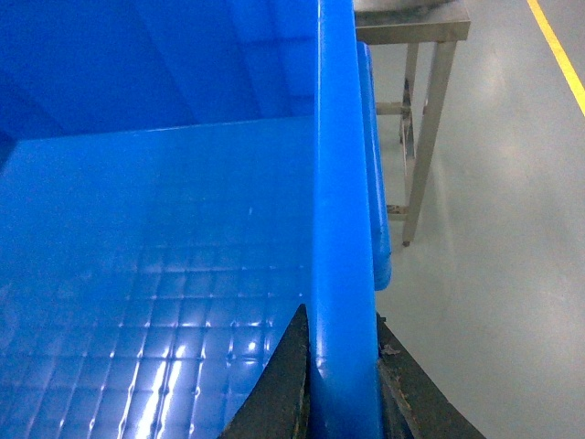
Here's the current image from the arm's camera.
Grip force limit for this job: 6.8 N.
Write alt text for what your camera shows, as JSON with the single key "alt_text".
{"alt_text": "Dark gripper fingertips at a long blue vertical bar beside a shiny blue surface, with a metal frame and grey floor behind"}
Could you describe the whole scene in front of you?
A glossy blue surface with thin, evenly spaced seams or lines fills the left of my view, and a long blue bar runs from top to bottom near the middle. Two dark, pointed fingertips meet at the bottom, by the lower part of the bar. Behind it are a metal frame with legs, a smooth grey floor and a yellow line at the top right.
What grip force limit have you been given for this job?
My grip force limit for this job is 6.8 N.
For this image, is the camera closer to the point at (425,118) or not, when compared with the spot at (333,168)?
No
